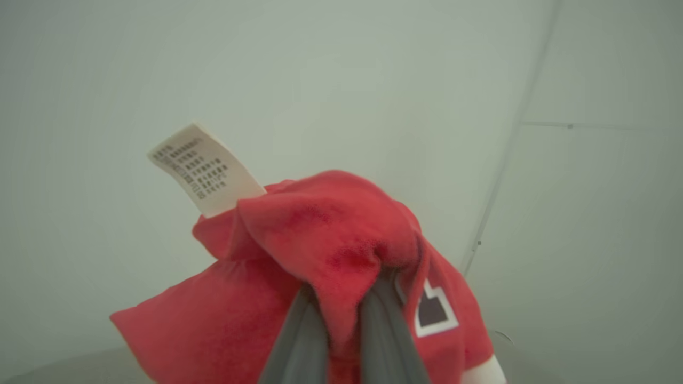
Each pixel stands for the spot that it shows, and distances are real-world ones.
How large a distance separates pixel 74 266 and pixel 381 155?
2.161 feet

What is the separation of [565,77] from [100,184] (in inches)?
45.12

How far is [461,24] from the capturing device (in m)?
0.640

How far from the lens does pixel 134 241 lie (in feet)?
1.588

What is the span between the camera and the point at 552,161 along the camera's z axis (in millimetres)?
783

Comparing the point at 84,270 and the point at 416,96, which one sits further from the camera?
the point at 416,96

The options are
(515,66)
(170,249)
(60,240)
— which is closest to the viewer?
(60,240)

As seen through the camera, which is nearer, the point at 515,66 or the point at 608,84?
the point at 608,84

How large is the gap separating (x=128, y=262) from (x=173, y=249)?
78 mm

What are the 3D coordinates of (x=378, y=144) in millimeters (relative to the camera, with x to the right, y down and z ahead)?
(94, -170, 653)

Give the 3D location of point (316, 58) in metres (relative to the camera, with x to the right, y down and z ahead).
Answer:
(-0.046, -0.297, 0.504)

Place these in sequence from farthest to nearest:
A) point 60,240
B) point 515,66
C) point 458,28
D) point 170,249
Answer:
point 515,66 > point 458,28 > point 170,249 > point 60,240

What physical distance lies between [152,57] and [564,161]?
1.025 meters

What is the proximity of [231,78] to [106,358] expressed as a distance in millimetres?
480

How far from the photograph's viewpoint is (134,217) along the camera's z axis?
1.553 feet

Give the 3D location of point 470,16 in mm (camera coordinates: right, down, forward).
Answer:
(330, -498, 647)

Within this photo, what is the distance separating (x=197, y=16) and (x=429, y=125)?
564 mm

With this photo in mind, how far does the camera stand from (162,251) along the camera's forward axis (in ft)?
1.691

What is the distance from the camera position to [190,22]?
1.335 ft

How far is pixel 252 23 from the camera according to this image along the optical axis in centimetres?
44.1

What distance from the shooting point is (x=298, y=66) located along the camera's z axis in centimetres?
49.4

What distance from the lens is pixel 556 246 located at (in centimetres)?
78.0
